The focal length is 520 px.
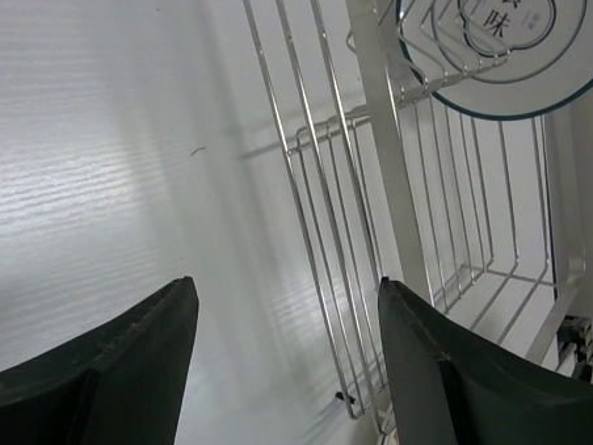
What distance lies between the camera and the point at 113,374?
87 mm

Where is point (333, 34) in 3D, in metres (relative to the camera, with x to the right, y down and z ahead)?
(0.028, -0.138, 0.378)

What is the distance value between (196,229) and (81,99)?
0.288 ft

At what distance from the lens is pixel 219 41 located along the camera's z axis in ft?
0.984

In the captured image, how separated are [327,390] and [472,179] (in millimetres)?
304

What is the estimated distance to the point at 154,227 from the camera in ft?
0.871

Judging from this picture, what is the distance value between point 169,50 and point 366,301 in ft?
0.777

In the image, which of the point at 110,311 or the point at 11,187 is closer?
the point at 11,187

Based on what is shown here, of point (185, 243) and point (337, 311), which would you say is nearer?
point (185, 243)

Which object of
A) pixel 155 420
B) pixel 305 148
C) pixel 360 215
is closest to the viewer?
pixel 155 420

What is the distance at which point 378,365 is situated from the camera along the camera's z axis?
404 millimetres

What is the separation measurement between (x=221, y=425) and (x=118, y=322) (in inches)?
8.27

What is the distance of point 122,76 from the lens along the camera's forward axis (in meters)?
0.254

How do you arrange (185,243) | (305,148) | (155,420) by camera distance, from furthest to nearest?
(305,148)
(185,243)
(155,420)

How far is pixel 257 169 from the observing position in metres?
0.321

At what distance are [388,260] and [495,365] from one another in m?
0.351

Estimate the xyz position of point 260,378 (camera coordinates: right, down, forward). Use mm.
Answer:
(-22, 97, 319)

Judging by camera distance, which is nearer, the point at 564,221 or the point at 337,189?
the point at 337,189

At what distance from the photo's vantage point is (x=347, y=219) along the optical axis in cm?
38.8

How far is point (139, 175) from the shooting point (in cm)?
26.0

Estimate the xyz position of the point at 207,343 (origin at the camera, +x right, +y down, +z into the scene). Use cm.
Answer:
(-5.0, 6.8, 29.0)

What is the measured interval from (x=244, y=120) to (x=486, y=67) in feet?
0.755

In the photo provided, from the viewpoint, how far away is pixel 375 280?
15.87 inches
